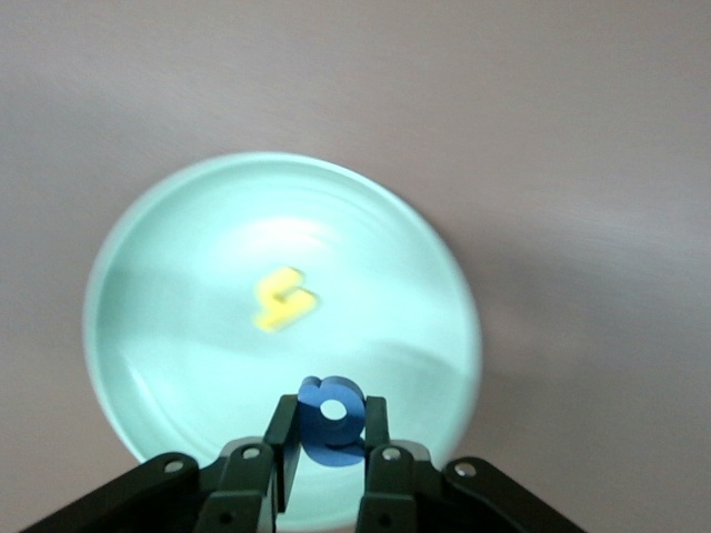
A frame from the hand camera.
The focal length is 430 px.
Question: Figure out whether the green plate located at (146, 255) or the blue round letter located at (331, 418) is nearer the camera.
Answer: blue round letter

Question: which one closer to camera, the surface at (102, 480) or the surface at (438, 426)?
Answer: surface at (438, 426)

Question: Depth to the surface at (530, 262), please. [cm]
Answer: 22.7

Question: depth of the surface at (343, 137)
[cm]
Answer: 22.2

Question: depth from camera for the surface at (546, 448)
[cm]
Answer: 24.4

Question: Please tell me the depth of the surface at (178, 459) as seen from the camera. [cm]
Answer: 11.1

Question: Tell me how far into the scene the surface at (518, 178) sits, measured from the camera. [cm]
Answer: 22.0

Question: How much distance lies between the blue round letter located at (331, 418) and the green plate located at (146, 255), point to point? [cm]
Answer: 13.6

